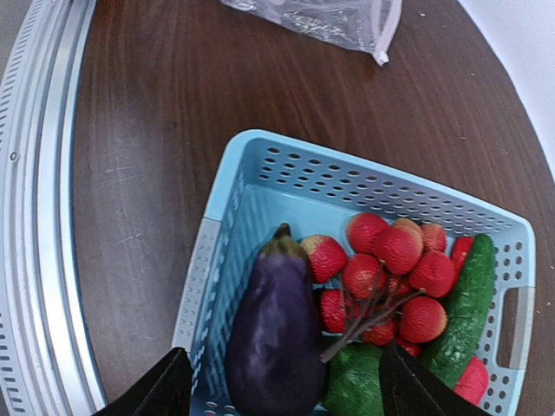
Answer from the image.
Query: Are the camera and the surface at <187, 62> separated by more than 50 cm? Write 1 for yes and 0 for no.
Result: 0
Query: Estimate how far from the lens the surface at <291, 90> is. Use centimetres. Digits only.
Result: 30.0
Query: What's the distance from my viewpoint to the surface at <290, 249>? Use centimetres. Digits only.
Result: 20.8
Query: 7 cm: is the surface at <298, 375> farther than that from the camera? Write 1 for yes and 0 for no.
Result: 1
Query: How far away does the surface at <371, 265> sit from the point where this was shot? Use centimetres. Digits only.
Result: 21.8
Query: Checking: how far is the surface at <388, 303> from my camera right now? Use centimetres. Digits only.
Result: 20.6
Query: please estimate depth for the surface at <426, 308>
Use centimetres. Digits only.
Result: 19.6
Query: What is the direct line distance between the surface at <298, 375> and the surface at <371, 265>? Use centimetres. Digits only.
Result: 10.0
